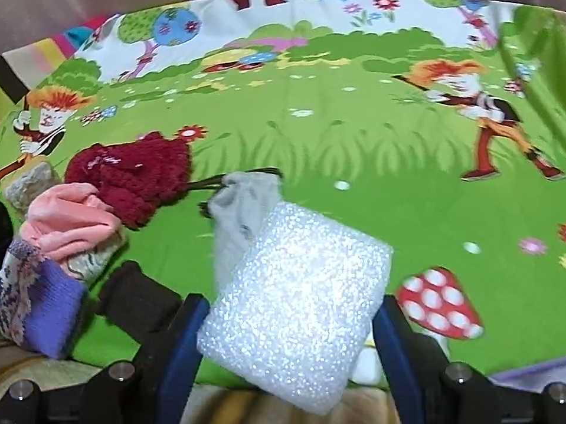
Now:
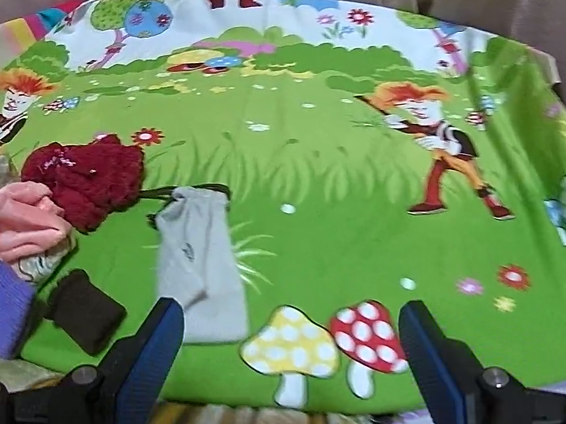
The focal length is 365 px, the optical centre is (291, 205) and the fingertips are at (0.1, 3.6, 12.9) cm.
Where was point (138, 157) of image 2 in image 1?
[184, 149]
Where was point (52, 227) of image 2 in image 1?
[100, 222]
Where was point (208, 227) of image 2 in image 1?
[263, 208]
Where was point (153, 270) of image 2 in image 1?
[209, 257]
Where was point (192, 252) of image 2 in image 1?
[250, 233]
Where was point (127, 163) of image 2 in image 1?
[173, 155]
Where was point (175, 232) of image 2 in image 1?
[230, 216]
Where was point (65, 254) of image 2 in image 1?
[115, 250]
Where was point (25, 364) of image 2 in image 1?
[77, 363]
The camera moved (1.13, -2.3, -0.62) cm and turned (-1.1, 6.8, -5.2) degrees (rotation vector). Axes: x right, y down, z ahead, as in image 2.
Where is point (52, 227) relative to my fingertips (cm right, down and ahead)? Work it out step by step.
Match in image 1: (100, 222)
Lens distortion: too large to triangulate
Depth ≈ 24.1 cm
Right of the camera ≈ -18.8 cm
Down from the camera ≈ 1.7 cm
Offset = (right, down, depth) - fingertips = (-18.8, 1.7, 24.1) - (0.1, 3.6, 12.9) = (-18.9, -1.9, 11.2) cm
Would closing now pinch that exact spot? no
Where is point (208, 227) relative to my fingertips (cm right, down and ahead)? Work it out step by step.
Match in image 1: (263, 208)
Lens distortion: small
Without the rotation = (263, 208) rotated by (1.1, -6.8, 5.2) degrees = (219, 196)
Shift in y = 196 - 227 = -31 px
Pixels from centre = 196 - 205 = -9 px
Depth = (focal length · move down - pixels from centre · move ahead) / shift = (365 · (-2.3) - (-9) · (-0.62)) / (-31) = (-839.5 - 5.58) / (-31) = -845.08 / (-31) = 27.3 cm
Right of the camera = (x - centre x) · depth / focal length = (208 - 291) · 27.3 / 365 = -6.2 cm
Down from the camera = (y - centre y) · depth / focal length = (227 - 205) · 27.3 / 365 = 1.6 cm
Offset = (right, down, depth) - fingertips = (-6.2, 1.6, 27.3) - (0.1, 3.6, 12.9) = (-6.3, -2.0, 14.4) cm
Would closing now pinch that exact spot? no
